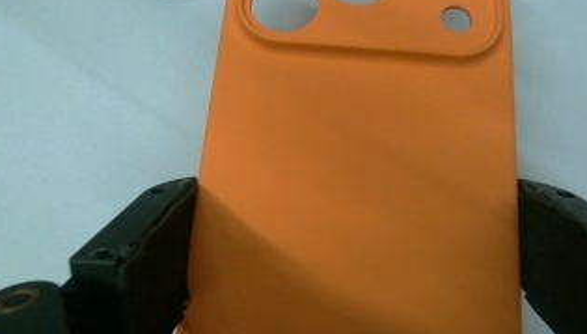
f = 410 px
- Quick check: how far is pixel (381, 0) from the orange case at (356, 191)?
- 4.3 centimetres
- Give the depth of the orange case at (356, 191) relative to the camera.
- 8.0 centimetres
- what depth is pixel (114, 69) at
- 14.8 centimetres
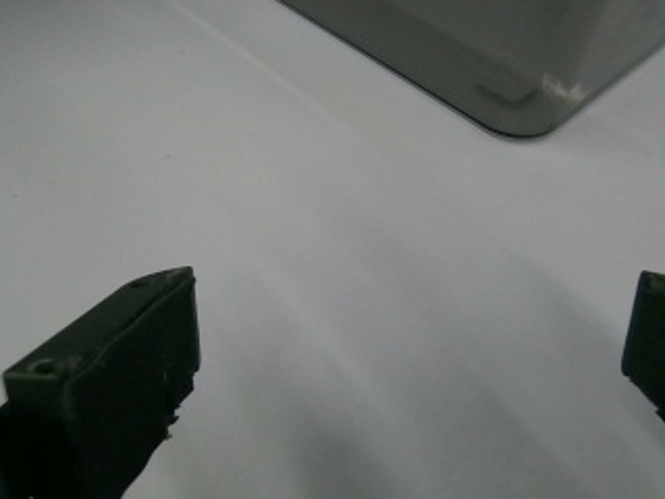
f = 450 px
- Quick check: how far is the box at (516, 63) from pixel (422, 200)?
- 9.6 centimetres
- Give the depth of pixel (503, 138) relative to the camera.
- 17.9 centimetres
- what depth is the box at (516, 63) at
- 20.4 centimetres
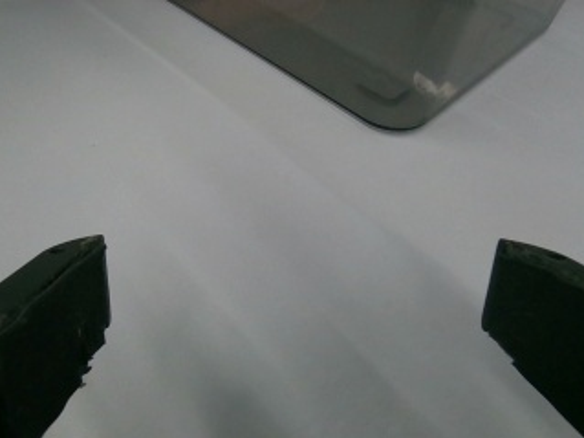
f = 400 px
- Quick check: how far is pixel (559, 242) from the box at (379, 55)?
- 13.0 centimetres
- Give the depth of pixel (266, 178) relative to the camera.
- 17.2 centimetres
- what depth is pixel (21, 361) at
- 5.7 centimetres
